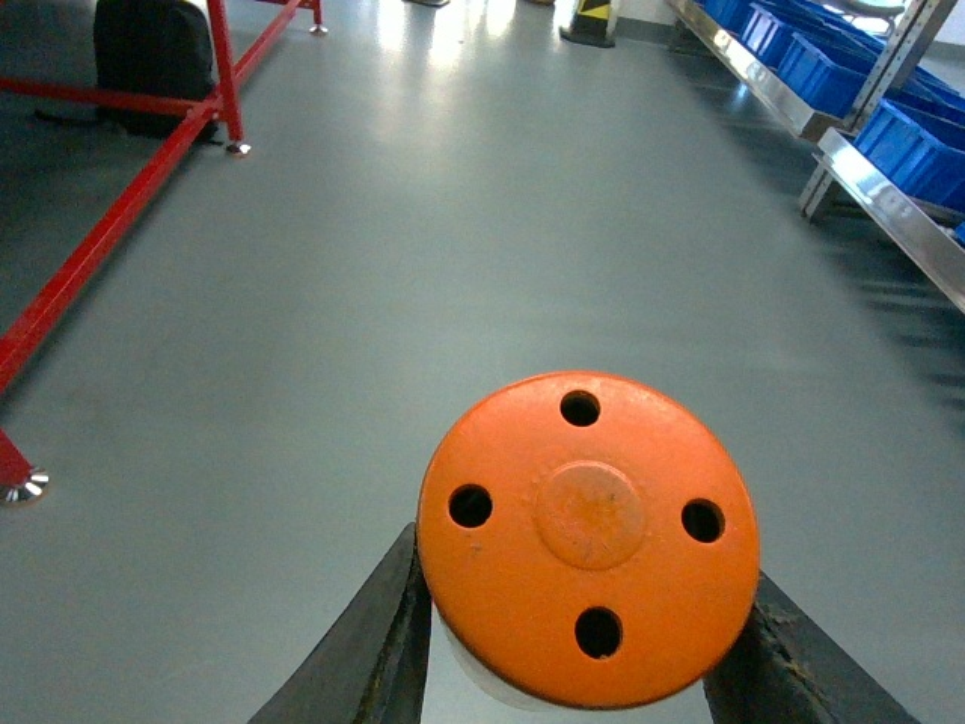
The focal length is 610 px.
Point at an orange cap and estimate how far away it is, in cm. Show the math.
Pixel: (591, 557)
Opposite edges: (418, 539), (757, 539)
Apparent size = 757 - 418 = 339 px
True size ≈ 4.1 cm
Distance from the camera = focal length × true size / apparent size = 610 × 4.1 / 339 = 7.4 cm
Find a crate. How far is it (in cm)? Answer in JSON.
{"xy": [915, 147], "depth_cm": 173.2}
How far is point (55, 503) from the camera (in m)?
1.093
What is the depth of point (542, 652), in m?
0.067
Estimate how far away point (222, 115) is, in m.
1.989
